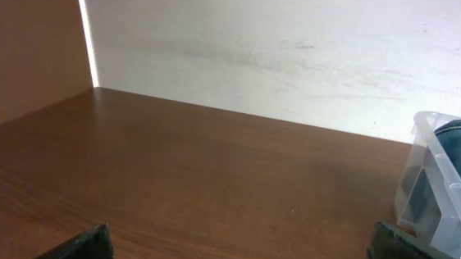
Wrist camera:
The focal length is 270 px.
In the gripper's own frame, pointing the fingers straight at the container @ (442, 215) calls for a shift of 181 millimeters right and 92 millimeters down.
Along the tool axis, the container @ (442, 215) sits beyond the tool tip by 115 millimeters.
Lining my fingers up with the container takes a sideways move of 181 millimeters right.
